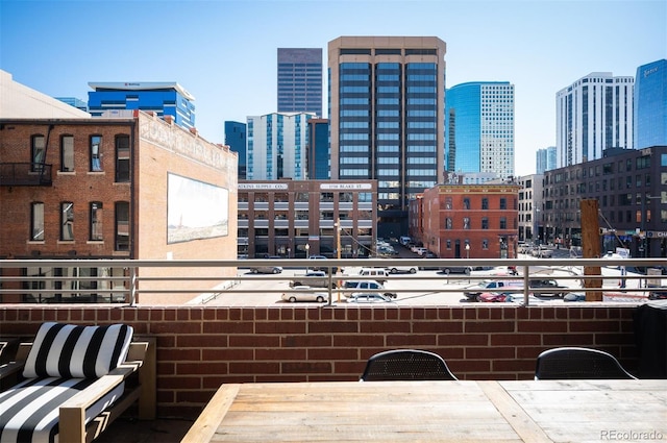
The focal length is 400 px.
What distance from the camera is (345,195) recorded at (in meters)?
55.8

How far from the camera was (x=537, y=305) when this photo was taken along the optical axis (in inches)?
167

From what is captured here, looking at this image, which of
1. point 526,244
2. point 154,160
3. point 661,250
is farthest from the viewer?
point 526,244

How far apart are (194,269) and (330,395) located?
2832 centimetres

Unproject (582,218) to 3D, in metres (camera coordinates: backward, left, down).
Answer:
(-6.86, -4.31, -0.05)

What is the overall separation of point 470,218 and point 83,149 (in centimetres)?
4014

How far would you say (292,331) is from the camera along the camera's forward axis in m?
4.11

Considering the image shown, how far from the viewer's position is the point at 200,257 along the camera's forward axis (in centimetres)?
2989

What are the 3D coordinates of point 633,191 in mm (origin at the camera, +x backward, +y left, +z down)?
(-56188, -42562, -4293)

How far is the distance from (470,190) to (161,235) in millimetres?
36075

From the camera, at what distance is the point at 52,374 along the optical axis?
372 cm

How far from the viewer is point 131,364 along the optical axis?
12.3 feet

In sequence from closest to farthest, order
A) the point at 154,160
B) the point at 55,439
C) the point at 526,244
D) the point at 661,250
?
the point at 55,439 < the point at 154,160 < the point at 661,250 < the point at 526,244

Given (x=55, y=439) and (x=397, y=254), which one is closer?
(x=55, y=439)

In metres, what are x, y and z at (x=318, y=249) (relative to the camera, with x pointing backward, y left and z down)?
(-56.19, 2.15, 4.00)

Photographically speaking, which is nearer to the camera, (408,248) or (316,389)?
(316,389)

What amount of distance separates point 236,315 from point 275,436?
2362mm

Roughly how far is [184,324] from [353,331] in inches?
69.4

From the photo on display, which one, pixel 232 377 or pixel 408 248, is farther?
pixel 408 248

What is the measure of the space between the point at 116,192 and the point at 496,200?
40.5 meters

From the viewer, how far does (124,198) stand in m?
22.7

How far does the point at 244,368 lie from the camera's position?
4.10 m

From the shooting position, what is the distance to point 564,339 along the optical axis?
4.19 m
